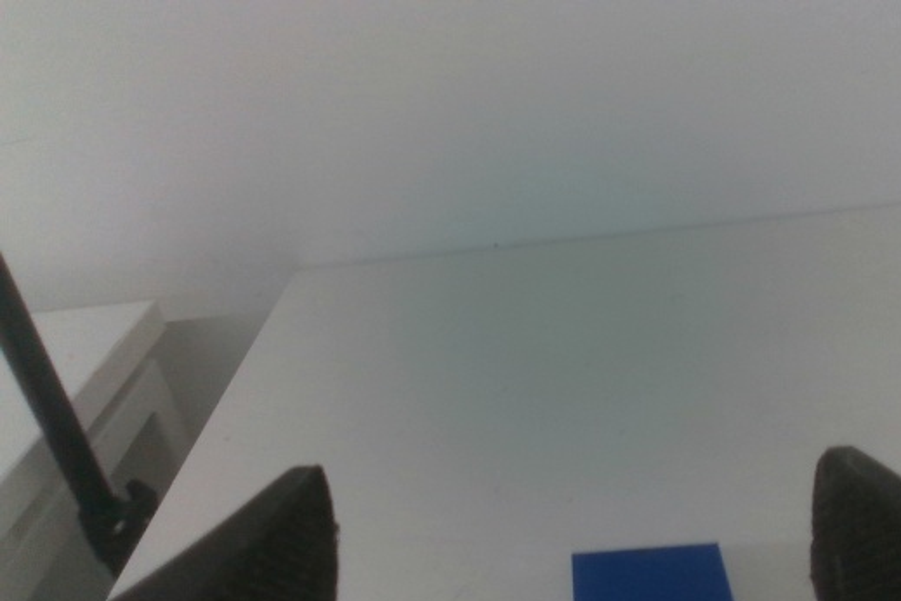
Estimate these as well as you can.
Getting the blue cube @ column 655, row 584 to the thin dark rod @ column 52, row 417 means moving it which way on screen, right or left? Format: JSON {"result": "left"}
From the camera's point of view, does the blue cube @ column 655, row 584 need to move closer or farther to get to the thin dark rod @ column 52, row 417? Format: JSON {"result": "farther"}
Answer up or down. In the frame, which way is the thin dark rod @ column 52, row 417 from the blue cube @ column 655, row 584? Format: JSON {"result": "up"}
